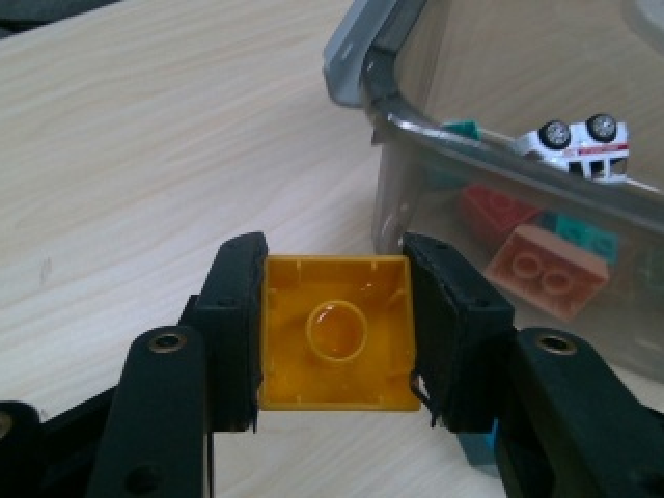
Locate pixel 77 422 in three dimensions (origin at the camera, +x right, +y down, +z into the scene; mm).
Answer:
(-37, 25, 62)

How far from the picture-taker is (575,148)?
256 millimetres

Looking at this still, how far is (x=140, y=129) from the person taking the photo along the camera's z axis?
11.78 inches

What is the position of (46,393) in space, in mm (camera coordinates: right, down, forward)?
(-146, 74, 218)

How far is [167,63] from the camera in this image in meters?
0.331

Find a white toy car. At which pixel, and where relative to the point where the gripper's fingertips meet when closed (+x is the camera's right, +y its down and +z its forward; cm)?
[577,144], offset (13.4, -6.5, 14.3)

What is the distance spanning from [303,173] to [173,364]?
0.237 metres

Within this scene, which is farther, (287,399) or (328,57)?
(328,57)

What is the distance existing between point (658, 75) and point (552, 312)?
0.766 feet

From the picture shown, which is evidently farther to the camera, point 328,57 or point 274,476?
point 274,476

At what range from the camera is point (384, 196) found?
0.668 ft

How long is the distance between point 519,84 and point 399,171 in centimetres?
21.3

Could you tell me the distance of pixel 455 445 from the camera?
22.3cm

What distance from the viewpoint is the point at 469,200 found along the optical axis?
17.9 centimetres

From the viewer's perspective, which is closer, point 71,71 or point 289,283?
point 289,283

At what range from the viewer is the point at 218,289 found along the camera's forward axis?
79mm

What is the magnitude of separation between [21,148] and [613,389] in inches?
13.57

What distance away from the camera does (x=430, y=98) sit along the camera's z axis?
29.9 centimetres

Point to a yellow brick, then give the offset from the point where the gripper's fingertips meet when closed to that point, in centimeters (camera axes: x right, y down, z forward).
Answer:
(335,333), offset (0.1, 1.0, -1.9)
